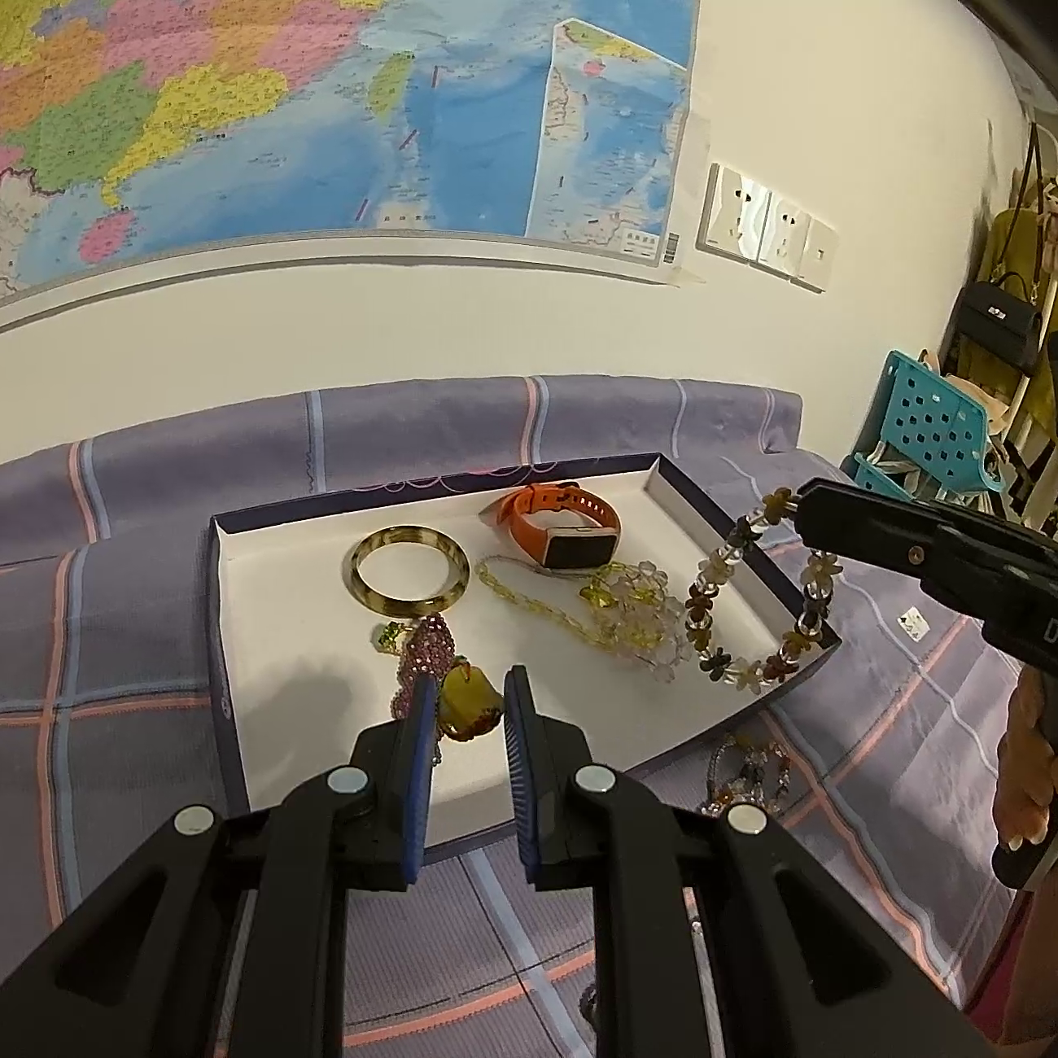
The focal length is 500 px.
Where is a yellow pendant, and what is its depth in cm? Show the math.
Location: (470, 706)
Opposite edges: (445, 679), (486, 732)
Apparent span = sqrt((486 - 445)^2 + (732 - 679)^2) = 67 px
Real span: about 1.7 cm
Distance = focal length * real span / apparent span = 500 * 1.7 / 67 = 12.7 cm
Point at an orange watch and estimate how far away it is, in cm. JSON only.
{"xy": [556, 545], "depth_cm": 26.7}
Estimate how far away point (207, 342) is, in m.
0.268
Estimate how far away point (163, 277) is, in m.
0.226
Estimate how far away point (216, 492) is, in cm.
30.8
